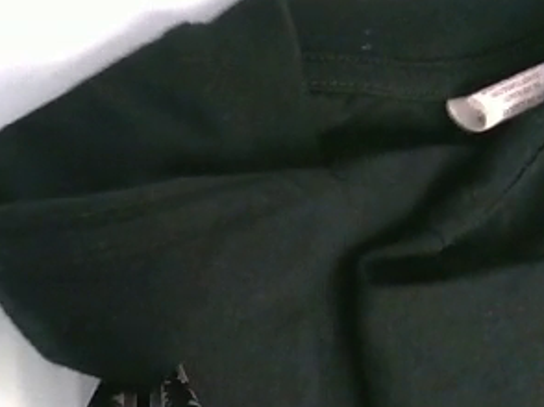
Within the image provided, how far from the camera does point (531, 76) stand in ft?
0.65

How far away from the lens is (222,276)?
162 millimetres

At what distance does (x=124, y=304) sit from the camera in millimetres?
151

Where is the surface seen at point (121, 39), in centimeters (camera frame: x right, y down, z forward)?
(-3.2, -3.5, 15.6)

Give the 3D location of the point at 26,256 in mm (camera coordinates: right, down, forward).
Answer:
(-50, 10, 142)

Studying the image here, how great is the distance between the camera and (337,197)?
176 mm

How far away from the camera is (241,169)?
0.17m

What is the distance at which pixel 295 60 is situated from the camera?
0.554 feet

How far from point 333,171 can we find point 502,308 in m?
0.06

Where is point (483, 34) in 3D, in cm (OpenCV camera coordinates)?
(5.1, -4.1, 19.6)

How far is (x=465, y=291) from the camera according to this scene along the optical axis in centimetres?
19.2

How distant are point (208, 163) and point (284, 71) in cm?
2.7

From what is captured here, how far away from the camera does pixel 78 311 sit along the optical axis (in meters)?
0.15

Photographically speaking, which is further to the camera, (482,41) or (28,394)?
(482,41)

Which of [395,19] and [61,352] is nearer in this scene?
[61,352]

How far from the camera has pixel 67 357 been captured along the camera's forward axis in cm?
14.8

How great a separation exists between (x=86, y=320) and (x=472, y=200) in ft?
0.33

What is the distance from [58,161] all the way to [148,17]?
0.121 ft

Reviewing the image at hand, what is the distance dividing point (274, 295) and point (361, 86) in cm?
5.3

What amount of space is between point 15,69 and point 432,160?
10.2 cm
